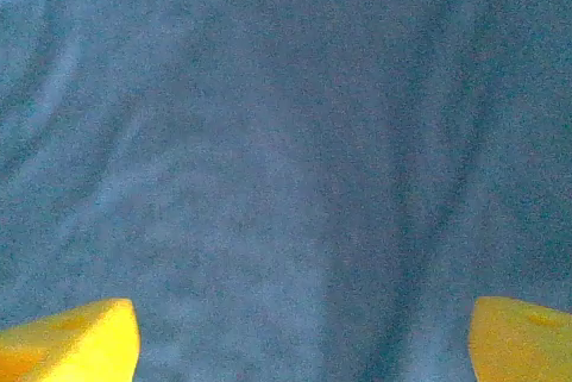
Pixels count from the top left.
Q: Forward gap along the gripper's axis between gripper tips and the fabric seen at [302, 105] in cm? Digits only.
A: 15.9
